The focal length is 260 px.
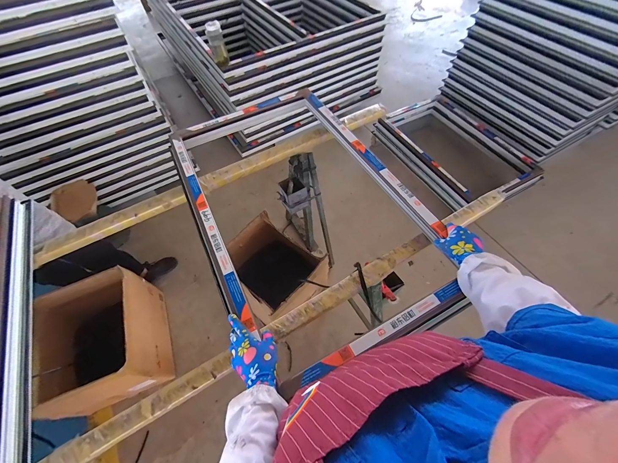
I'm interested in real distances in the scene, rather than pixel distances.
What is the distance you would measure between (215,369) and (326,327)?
0.875 meters

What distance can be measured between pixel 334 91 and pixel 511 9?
135.3 cm

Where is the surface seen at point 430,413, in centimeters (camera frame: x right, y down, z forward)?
(10.3, 15.5, 22.2)

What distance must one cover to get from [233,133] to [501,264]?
2.153 metres

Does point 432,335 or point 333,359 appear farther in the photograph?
point 333,359

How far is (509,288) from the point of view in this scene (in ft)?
1.324

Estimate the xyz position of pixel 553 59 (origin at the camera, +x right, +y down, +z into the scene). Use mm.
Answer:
(1592, -1121, 1701)

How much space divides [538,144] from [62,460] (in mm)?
2994

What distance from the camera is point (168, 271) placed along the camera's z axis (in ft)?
5.464

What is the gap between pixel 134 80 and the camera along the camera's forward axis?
57.29 inches

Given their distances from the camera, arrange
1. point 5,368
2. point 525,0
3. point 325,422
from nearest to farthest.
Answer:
point 325,422
point 5,368
point 525,0

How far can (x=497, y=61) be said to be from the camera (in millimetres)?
2029

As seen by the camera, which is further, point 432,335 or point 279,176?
point 279,176

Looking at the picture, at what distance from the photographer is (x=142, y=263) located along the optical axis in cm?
157.5

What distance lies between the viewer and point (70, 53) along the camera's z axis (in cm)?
129.0

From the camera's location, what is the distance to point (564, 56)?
163.6 centimetres

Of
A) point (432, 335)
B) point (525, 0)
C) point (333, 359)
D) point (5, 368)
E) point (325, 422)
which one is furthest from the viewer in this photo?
point (525, 0)

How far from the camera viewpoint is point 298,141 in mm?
1027

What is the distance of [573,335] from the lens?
25.0 centimetres

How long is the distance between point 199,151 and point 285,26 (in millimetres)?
1319

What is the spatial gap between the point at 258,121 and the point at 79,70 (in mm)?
1084

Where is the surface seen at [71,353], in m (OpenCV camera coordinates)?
(-1.114, 0.570, 1.222)

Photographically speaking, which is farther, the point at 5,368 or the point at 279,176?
the point at 279,176
